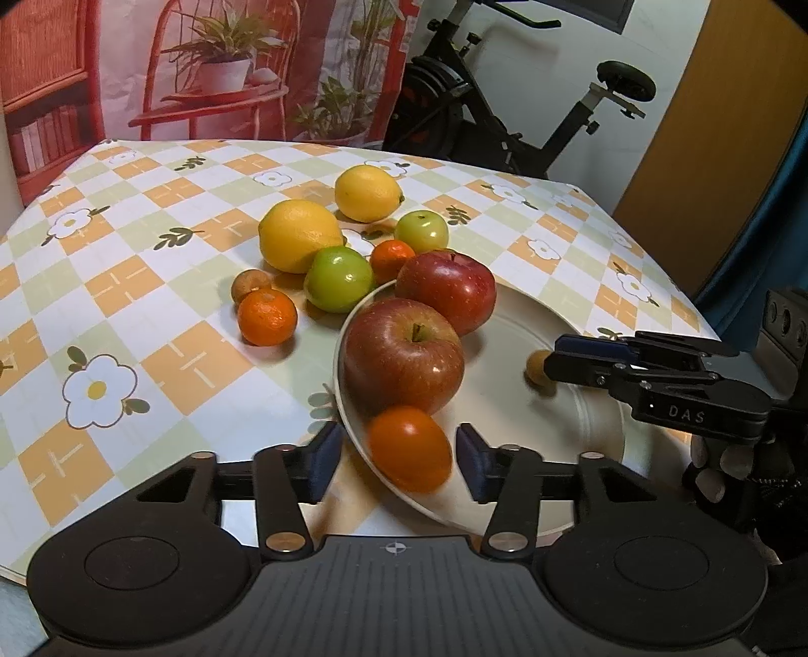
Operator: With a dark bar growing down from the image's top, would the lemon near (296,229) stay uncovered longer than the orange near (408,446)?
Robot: no
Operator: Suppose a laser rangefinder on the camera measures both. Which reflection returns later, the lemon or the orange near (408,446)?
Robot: the lemon
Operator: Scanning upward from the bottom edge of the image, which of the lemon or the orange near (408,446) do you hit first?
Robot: the orange
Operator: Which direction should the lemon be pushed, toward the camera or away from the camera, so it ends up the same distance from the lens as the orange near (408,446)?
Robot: toward the camera
